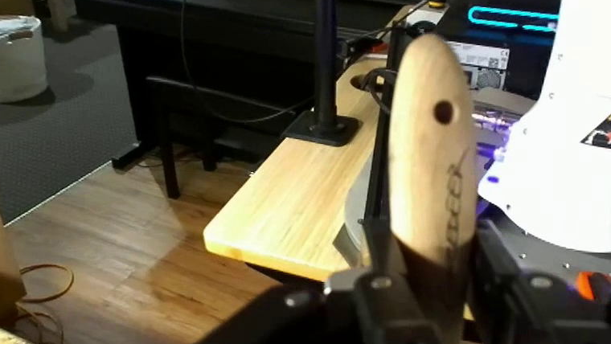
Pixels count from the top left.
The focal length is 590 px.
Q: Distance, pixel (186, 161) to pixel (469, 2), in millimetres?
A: Approximately 1754 millimetres.
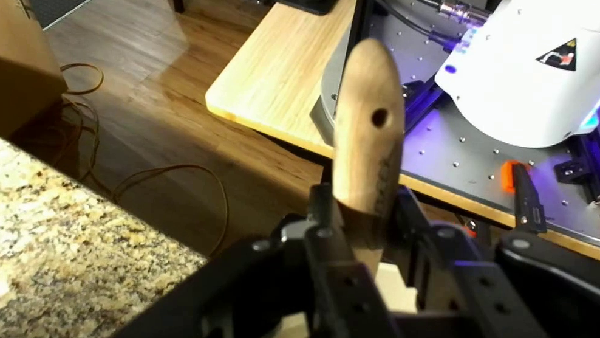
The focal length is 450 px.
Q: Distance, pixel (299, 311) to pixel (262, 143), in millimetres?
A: Approximately 1547 millimetres.
